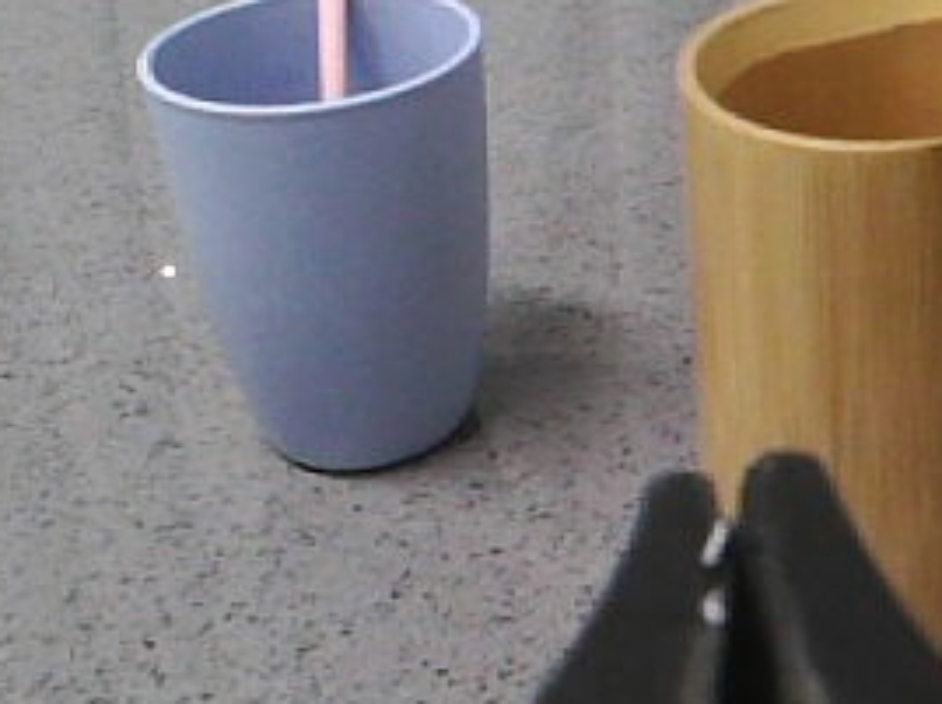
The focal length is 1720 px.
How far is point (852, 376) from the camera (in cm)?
30.7
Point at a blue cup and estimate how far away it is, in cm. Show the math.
Location: (334, 215)
Opposite edges: (187, 235), (488, 222)
Span in pixels = √((488 − 187)² + (235 − 222)²) = 301 px
True span ≈ 6.9 cm
Depth = focal length × true span / span in pixels = 1720 × 6.9 / 301 = 39.4 cm
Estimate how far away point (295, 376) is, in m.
0.409
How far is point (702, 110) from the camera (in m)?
0.307
